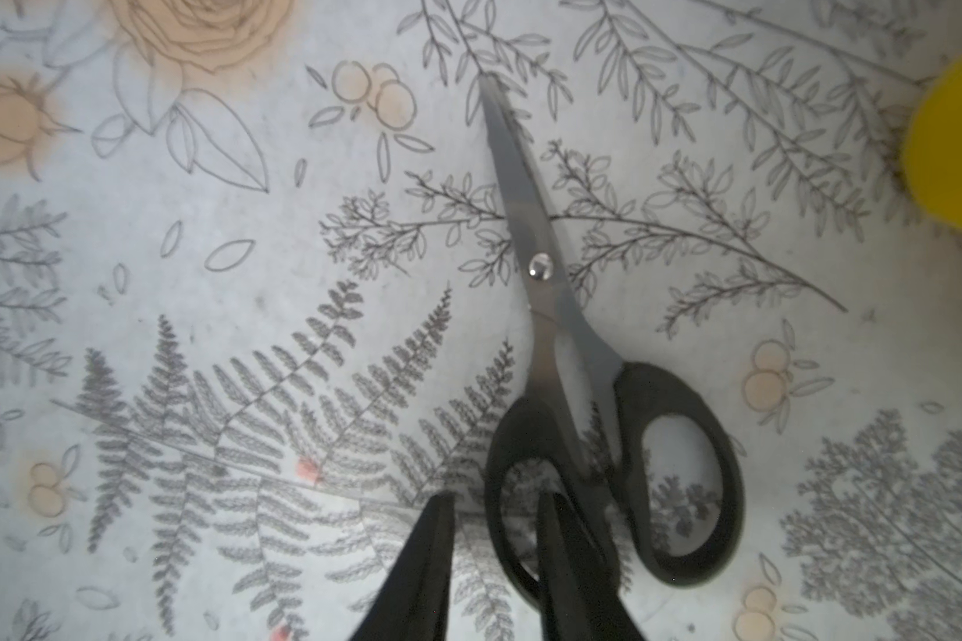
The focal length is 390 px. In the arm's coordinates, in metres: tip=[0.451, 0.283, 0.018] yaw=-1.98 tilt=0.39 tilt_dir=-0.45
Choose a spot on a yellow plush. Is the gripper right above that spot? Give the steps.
Yellow plush: pixel (957, 181)
Where the gripper would land: (498, 514)
Error right in the picture: about 0.089 m
Error up in the picture: about 0.072 m
Picture right, in the arm's axes = (cos(yaw), sin(yaw)) = (cos(-1.98), sin(-1.98)) = (-0.398, -0.917)
Picture up, in the arm's axes = (-sin(yaw), cos(yaw)) = (0.917, -0.398)
Move = error right * picture right + error up * picture up = 0.089 * (-0.398, -0.917) + 0.072 * (0.917, -0.398) = (0.031, -0.110) m
Target = tip + move = (0.451, 0.283) + (0.031, -0.110) = (0.482, 0.173) m
Length of the move = sqrt(0.031^2 + (-0.110)^2) = 0.114 m
Lined up (within 0.02 m)? 0.114 >= 0.02, so no
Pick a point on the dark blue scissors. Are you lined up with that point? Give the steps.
Dark blue scissors: pixel (638, 392)
Where the gripper would land: (498, 514)
Error right in the picture: about 0.032 m
Error up in the picture: about 0.030 m
Picture right, in the arm's axes = (cos(yaw), sin(yaw)) = (cos(-1.98), sin(-1.98)) = (-0.398, -0.917)
Picture up, in the arm's axes = (-sin(yaw), cos(yaw)) = (0.917, -0.398)
Move = error right * picture right + error up * picture up = 0.032 * (-0.398, -0.917) + 0.030 * (0.917, -0.398) = (0.015, -0.041) m
Target = tip + move = (0.451, 0.283) + (0.015, -0.041) = (0.466, 0.242) m
Length of the move = sqrt(0.015^2 + (-0.041)^2) = 0.044 m
Lined up (within 0.02 m)? 0.044 >= 0.02, so no
